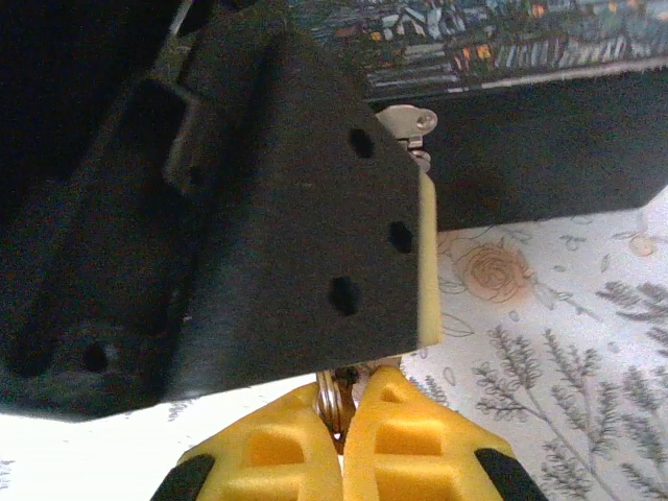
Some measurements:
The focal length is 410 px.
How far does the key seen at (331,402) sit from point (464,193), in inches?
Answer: Roughly 4.0 inches in a straight line.
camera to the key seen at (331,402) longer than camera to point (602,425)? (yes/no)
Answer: no
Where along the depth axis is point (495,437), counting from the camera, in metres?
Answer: It's 0.067 metres away.
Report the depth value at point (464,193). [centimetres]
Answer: Roughly 15.2 centimetres.
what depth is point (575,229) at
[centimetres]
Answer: The depth is 18.0 centimetres.
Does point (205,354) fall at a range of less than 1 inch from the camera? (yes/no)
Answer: no
